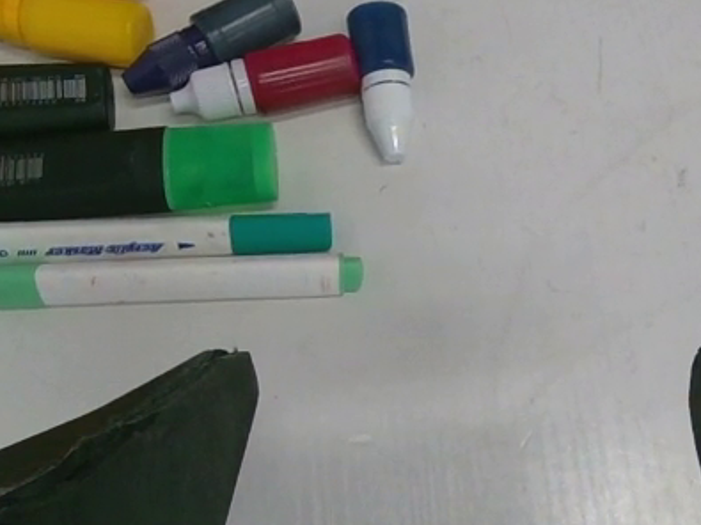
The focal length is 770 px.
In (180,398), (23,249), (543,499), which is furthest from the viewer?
(23,249)

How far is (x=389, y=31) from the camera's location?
9.90 inches

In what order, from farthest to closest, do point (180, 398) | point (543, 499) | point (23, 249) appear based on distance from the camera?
point (23, 249) → point (543, 499) → point (180, 398)

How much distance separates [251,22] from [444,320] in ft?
0.372

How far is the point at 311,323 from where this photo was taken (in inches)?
9.37

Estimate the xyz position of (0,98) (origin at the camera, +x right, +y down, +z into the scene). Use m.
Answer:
(-0.103, -0.049, 0.250)

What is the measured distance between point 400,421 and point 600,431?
0.061 m

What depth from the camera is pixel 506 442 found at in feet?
0.734

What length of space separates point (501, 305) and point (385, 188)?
0.054 metres

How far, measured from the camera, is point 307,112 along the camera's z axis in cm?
26.2

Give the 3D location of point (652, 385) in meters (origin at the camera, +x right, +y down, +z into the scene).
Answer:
(0.094, 0.038, 0.228)

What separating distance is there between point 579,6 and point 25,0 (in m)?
0.186

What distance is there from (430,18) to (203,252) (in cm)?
11.6

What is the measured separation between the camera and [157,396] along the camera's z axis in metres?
0.119

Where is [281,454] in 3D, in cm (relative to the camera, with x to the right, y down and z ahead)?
(-1.9, 5.5, 22.4)

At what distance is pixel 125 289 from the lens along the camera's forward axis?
0.236 meters

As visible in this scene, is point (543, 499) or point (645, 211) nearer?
point (543, 499)

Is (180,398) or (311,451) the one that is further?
(311,451)

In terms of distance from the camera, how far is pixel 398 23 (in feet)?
0.830

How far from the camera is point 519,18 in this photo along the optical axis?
0.276 m

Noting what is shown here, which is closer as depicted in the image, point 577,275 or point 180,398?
point 180,398

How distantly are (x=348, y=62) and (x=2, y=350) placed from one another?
133 millimetres

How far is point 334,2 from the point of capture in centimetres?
27.9
